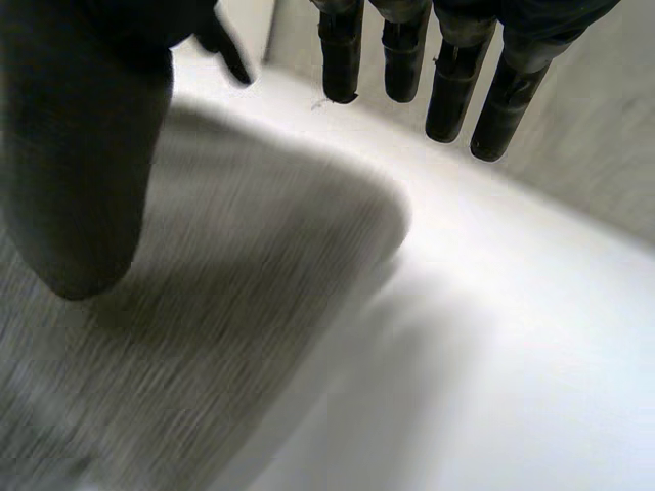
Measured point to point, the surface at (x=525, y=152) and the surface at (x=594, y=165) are 8.8 cm apart.
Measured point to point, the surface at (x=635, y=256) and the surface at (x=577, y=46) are 27.5 cm apart.
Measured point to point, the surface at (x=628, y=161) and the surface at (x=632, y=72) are 10.6 cm apart.
